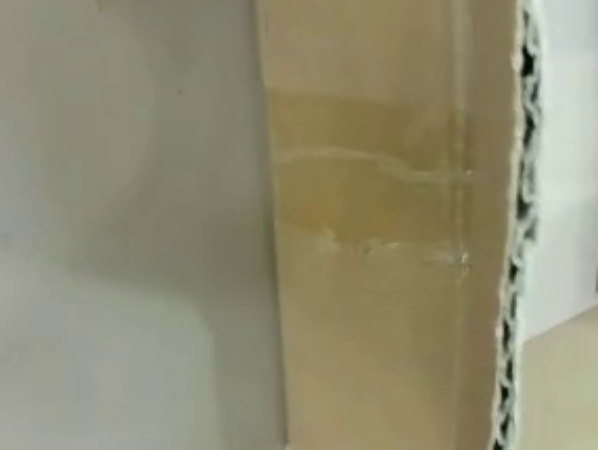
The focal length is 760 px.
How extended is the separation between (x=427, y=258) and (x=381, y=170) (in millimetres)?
28

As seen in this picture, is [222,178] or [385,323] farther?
[222,178]

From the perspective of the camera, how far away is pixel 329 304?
257 millimetres

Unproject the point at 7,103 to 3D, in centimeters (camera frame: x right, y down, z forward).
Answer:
(-8.8, -3.8, 21.8)

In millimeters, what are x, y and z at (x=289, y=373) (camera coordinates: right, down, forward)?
(-3, 59, 296)

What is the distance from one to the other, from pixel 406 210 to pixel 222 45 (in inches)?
3.86

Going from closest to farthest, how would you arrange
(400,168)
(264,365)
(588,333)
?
1. (400,168)
2. (264,365)
3. (588,333)

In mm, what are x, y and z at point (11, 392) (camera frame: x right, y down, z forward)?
(-96, 56, 237)

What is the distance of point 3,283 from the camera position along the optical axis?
0.228 metres

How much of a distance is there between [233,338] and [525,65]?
0.197 metres

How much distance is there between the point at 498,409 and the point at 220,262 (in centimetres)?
16.8

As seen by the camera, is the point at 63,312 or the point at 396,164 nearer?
the point at 396,164

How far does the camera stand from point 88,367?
25.2 centimetres

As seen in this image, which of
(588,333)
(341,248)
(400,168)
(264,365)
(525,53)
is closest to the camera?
(525,53)

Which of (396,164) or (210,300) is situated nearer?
(396,164)

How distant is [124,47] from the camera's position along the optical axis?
23.6cm

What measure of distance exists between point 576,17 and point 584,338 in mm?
168

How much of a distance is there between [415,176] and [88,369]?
0.133 metres

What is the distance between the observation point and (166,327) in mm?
267

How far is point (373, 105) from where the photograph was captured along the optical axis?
0.668 feet

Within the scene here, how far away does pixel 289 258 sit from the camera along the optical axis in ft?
0.903

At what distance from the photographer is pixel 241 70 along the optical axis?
0.863 ft

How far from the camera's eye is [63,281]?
240 mm
